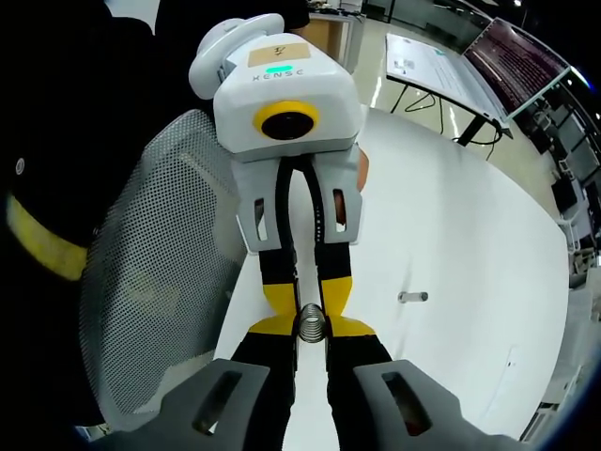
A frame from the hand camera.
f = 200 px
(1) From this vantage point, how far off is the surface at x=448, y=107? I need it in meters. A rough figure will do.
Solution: It's 1.67 m away.
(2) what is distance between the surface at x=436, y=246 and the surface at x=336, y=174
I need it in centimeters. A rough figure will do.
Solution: Straight line: 25 cm.
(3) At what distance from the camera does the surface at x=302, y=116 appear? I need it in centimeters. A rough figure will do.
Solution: Roughly 7 cm.
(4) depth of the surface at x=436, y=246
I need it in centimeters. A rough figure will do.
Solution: Somewhere near 27 cm.
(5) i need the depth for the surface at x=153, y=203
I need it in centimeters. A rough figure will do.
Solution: 16 cm from the camera.
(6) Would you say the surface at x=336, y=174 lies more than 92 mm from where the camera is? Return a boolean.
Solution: True
